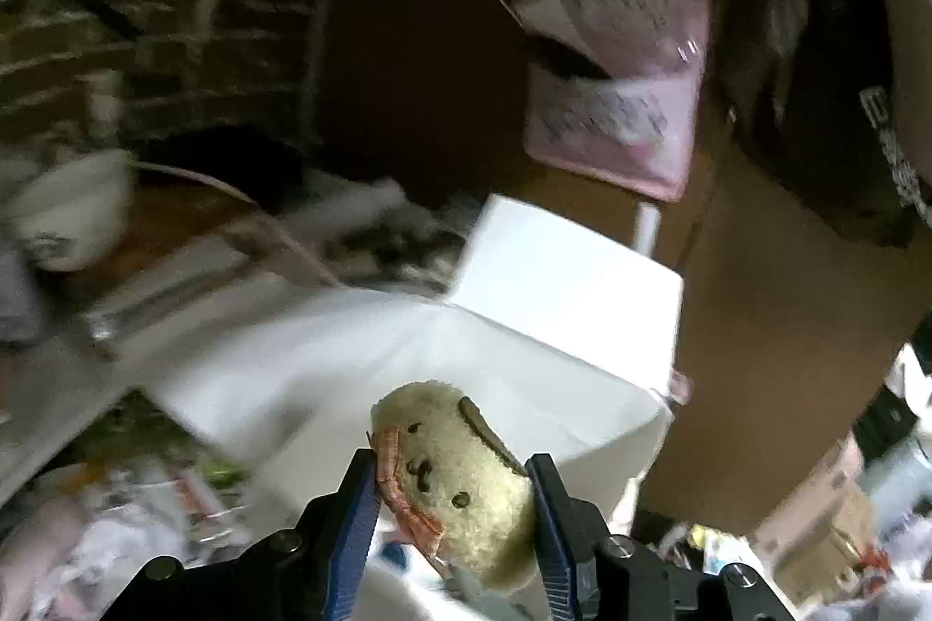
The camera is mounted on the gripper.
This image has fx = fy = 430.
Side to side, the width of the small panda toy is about 0.034 m.
